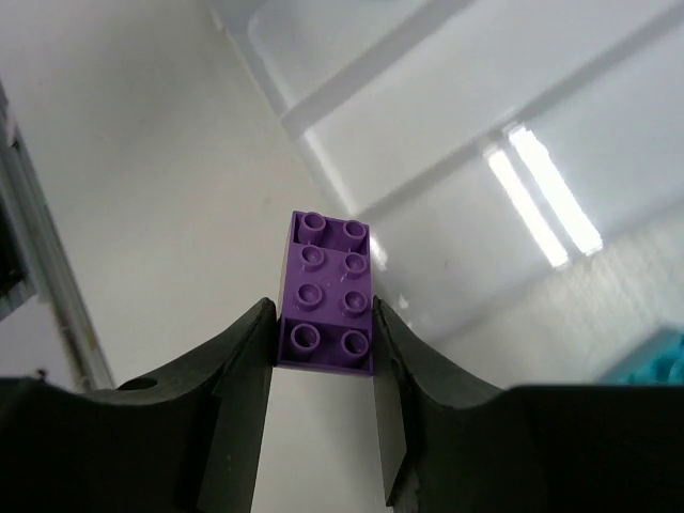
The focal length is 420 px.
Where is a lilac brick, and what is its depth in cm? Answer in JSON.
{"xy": [326, 291], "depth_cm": 14.1}
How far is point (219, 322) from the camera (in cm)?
31.5
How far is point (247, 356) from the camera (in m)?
0.099
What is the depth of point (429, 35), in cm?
25.6
